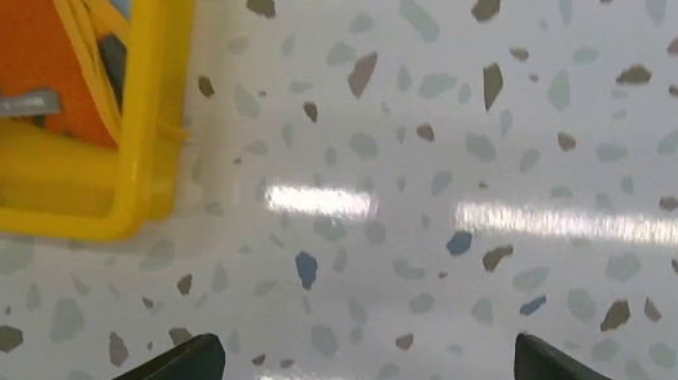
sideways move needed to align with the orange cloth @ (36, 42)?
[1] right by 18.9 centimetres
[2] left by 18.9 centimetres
[2]
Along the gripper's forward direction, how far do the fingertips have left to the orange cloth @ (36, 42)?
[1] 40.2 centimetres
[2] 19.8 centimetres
[2]
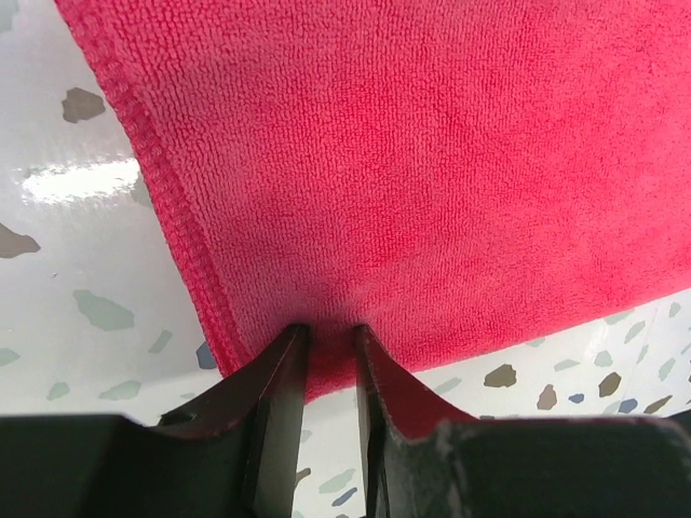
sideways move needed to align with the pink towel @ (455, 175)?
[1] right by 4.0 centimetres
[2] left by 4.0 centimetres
[1]
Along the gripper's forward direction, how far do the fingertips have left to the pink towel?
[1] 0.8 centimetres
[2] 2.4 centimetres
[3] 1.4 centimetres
[2]
